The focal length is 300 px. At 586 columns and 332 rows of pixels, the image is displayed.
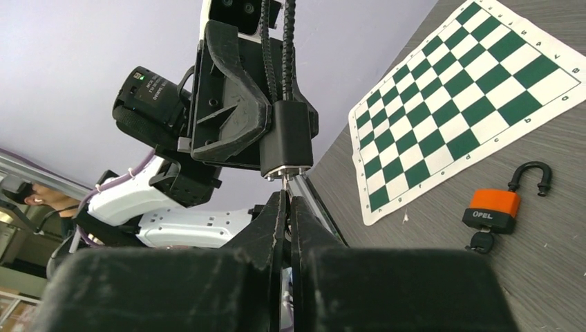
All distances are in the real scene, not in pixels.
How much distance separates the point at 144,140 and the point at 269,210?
9.19 inches

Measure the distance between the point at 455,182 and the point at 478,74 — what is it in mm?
178

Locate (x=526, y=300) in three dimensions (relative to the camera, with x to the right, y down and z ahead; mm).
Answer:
(208, 120, 265)

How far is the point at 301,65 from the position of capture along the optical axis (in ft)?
2.275

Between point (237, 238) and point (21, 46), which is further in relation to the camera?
point (21, 46)

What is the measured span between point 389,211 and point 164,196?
31.7cm

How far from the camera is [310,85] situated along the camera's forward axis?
2.353 feet

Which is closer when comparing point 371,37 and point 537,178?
point 537,178

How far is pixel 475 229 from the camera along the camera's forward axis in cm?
33.3

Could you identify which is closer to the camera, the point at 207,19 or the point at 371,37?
the point at 207,19

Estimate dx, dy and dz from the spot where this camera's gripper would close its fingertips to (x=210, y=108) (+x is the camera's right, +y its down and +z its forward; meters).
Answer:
(-0.055, -0.057, 0.055)

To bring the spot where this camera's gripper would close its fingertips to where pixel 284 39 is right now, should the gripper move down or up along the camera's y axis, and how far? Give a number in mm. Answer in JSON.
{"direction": "up", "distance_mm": 82}

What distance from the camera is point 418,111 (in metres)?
0.506

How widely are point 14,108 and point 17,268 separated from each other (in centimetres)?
408.9

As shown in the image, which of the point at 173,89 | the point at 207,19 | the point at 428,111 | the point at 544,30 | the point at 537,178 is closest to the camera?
the point at 207,19

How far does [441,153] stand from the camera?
423mm

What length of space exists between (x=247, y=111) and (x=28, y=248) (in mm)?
4901

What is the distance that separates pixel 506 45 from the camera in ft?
1.376

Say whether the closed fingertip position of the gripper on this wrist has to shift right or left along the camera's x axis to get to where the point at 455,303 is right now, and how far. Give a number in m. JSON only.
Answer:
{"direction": "right", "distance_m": 0.020}

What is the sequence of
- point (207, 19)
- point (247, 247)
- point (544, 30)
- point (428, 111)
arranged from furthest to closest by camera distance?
point (428, 111) > point (544, 30) > point (207, 19) > point (247, 247)

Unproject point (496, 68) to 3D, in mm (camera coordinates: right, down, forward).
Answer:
(282, -137, 414)

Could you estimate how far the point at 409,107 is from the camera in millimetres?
532

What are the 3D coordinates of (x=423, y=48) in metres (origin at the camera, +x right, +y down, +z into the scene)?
(0.254, -0.234, 0.587)

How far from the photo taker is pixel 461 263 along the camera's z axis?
0.033 m

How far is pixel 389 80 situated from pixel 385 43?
14.6 cm

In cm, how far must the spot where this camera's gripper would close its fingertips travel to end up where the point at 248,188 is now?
65.6

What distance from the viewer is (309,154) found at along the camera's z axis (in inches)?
5.40
